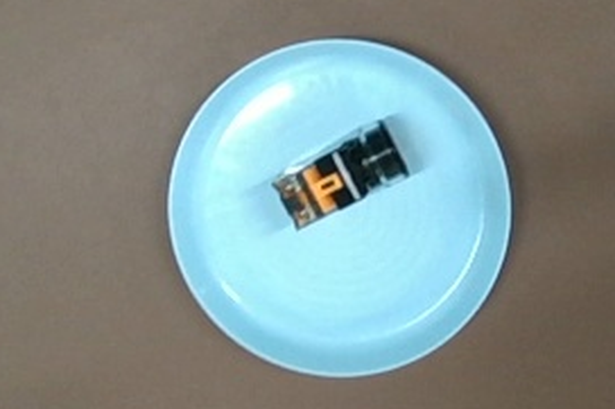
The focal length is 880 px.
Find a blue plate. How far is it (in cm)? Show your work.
Location: (358, 292)
Edge pixels: (168, 209), (509, 209)
Size in pixels = 509 - 168 = 341 px
True size ≈ 18.5 cm
Depth = focal length * true size / size in pixels = 880 * 18.5 / 341 = 47.7 cm
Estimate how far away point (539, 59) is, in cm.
47.1
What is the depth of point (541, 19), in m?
0.467
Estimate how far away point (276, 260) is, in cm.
48.8
